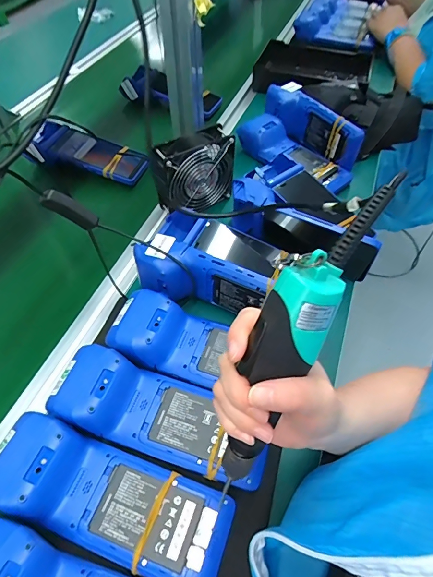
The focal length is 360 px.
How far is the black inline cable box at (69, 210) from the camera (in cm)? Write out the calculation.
Edge pixels: (43, 193), (98, 224)
Real span: about 6.7 cm
Apparent span = sqrt((98 - 43)^2 + (224 - 193)^2) = 63 px
Depth = focal length * real span / apparent span = 360 * 6.7 / 63 = 38.3 cm
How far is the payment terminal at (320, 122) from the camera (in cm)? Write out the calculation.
Edge pixels: (266, 95), (358, 153)
Real span: about 20.5 cm
Apparent span = sqrt((358 - 266)^2 + (153 - 95)^2) = 109 px
Depth = focal length * real span / apparent span = 360 * 20.5 / 109 = 67.7 cm
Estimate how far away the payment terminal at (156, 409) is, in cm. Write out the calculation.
Edge pixels: (63, 375), (265, 463)
Real span: about 22.8 cm
Apparent span = sqrt((265 - 63)^2 + (463 - 375)^2) = 220 px
Depth = focal length * real span / apparent span = 360 * 22.8 / 220 = 37.3 cm
